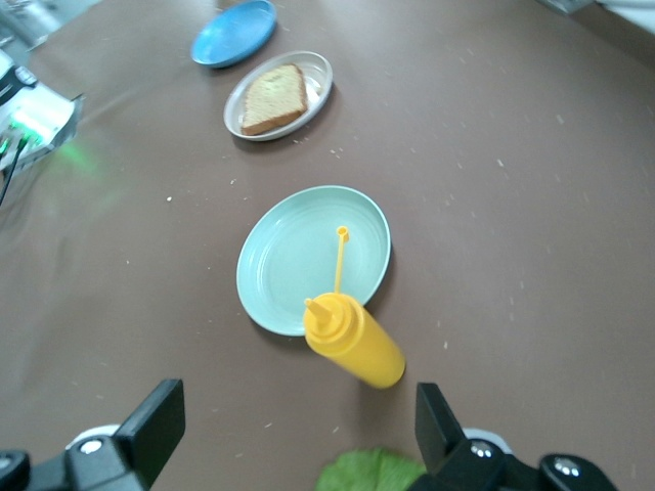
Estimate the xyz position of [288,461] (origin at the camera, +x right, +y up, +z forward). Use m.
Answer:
(-0.042, -0.212, 0.388)

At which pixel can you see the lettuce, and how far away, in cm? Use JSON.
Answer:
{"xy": [375, 471], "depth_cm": 35.1}

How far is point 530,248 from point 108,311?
1.893 feet

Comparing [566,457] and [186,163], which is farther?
[186,163]

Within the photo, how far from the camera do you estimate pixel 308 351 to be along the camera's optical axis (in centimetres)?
43.8

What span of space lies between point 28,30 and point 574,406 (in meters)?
1.954

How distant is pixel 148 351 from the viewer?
0.524 metres

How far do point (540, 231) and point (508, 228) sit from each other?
0.031m

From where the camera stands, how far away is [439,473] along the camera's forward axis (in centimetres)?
9.2

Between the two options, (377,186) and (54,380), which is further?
(54,380)

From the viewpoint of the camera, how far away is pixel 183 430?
151mm

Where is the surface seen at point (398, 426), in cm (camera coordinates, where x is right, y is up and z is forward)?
(6.4, -16.7, 36.7)

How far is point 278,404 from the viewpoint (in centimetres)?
42.1

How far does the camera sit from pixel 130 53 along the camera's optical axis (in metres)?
1.047

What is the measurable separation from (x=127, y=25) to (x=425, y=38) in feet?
3.232

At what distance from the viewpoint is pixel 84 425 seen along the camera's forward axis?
19.84 inches

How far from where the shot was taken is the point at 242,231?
0.570 meters

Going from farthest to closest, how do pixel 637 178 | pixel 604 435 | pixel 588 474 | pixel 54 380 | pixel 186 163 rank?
1. pixel 186 163
2. pixel 54 380
3. pixel 637 178
4. pixel 604 435
5. pixel 588 474
